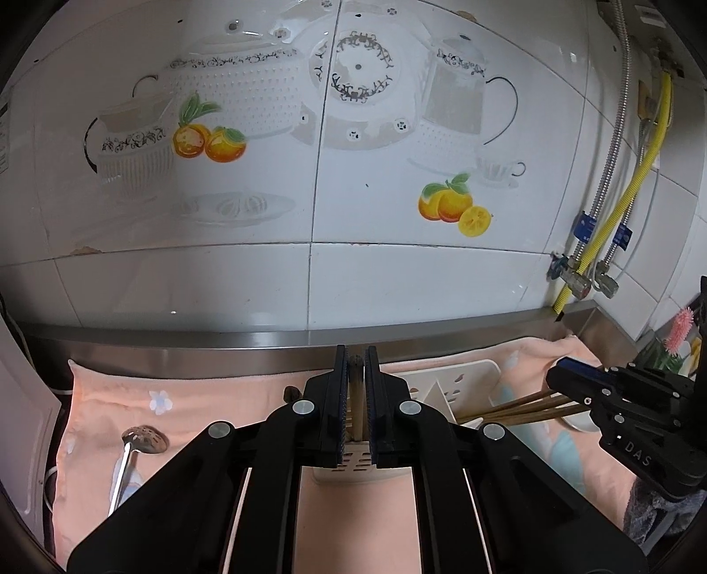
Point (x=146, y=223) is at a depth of 194 millimeters.
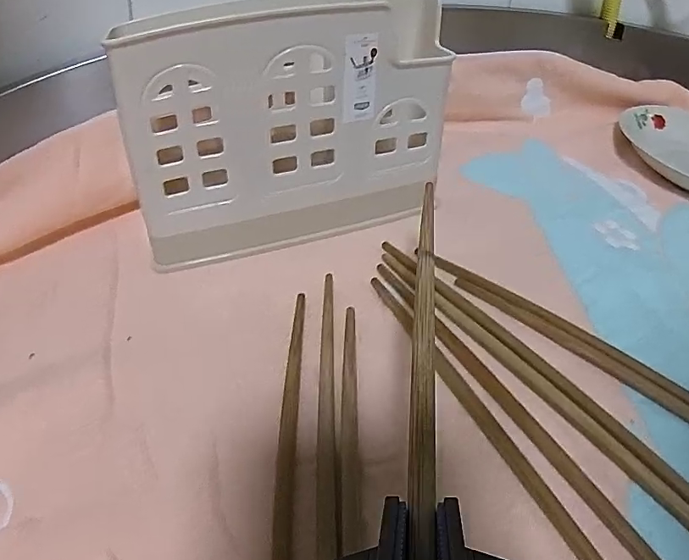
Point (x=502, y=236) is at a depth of 328 millimeters.
